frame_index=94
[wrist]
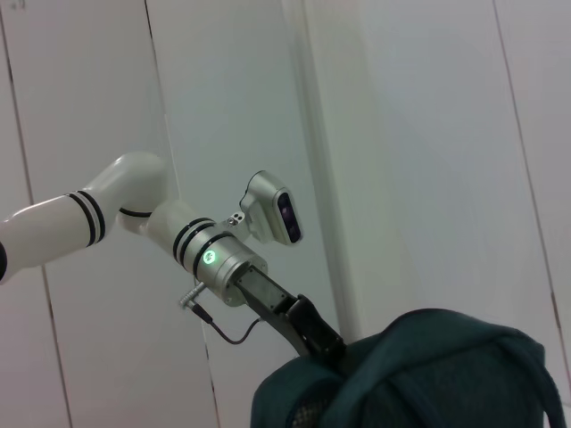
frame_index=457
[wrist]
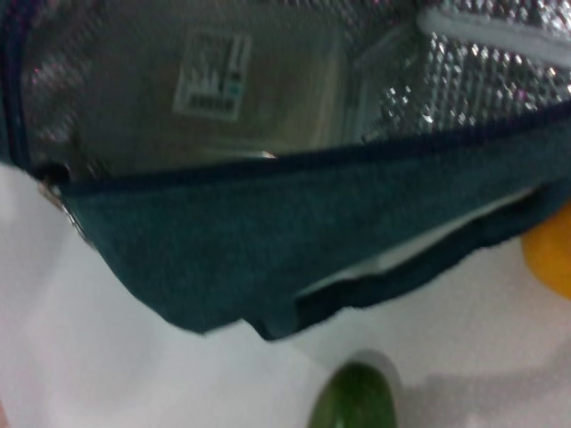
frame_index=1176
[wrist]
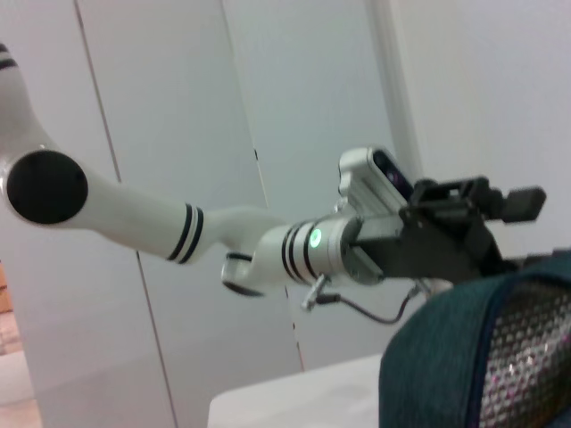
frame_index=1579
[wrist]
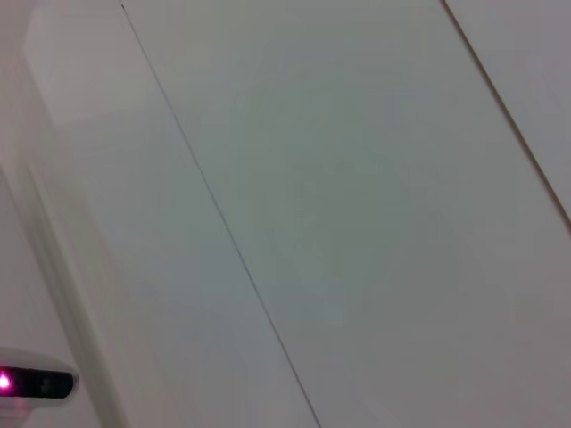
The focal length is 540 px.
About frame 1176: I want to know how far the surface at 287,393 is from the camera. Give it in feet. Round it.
2
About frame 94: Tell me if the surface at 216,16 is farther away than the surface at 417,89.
yep
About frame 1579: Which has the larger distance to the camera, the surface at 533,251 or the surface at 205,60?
surface at 205,60
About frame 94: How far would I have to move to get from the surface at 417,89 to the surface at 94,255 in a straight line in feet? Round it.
4
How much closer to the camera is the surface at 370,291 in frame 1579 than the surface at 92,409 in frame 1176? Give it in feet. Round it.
4
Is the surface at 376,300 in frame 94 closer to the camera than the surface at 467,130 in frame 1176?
nope
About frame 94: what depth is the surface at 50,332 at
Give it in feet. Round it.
5
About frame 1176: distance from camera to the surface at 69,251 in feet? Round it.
5
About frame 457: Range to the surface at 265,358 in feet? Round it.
1
